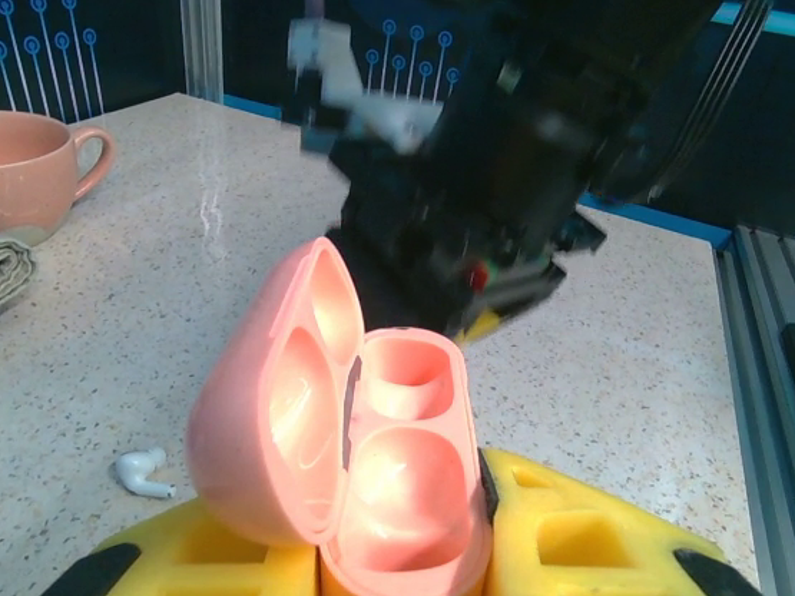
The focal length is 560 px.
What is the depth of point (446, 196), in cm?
18.0
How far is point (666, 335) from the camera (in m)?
0.432
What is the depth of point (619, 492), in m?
0.302
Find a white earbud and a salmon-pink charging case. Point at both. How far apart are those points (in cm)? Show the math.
White earbud: pixel (135, 466), depth ~ 26.5 cm
Salmon-pink charging case: pixel (371, 480), depth ~ 7.5 cm
Difference in the image plane ~ 13.6 cm
Depth difference = 26.5 - 7.5 = 19.0 cm
Distance = sqrt(difference in the image plane**2 + depth difference**2) = sqrt(13.6**2 + 19.0**2) = 23.4 cm
